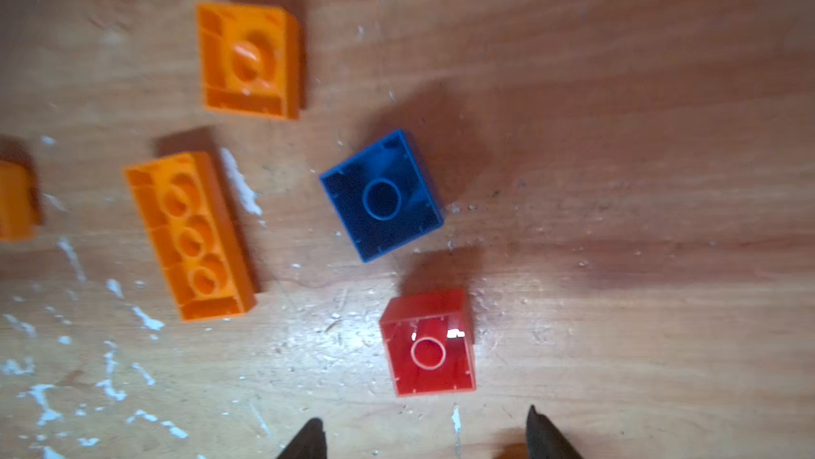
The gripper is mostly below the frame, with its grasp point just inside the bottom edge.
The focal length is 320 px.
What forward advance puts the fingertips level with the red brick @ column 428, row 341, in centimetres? 3.6 cm
